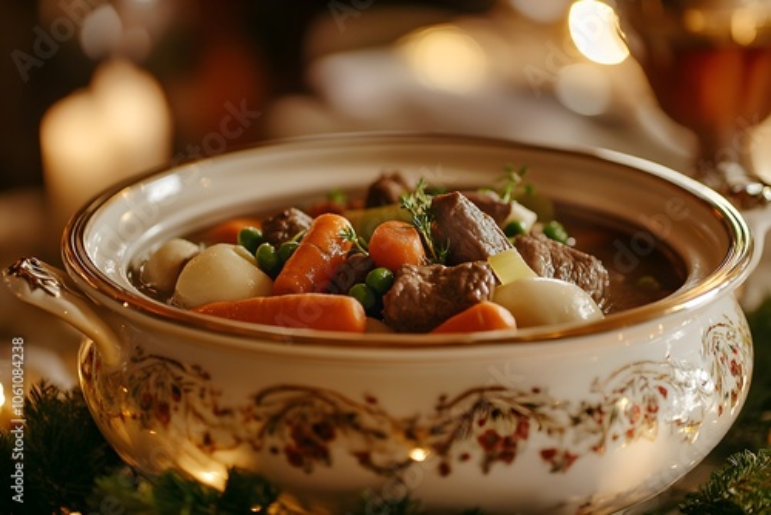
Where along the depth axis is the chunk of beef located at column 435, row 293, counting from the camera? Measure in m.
~0.508 meters
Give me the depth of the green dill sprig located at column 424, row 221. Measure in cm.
~55.5 centimeters
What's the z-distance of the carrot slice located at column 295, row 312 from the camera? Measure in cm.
~51.9 centimeters
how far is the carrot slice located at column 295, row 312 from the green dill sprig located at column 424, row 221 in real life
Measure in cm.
~6.6 centimeters
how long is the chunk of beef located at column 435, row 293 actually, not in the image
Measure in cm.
~3.9 centimeters
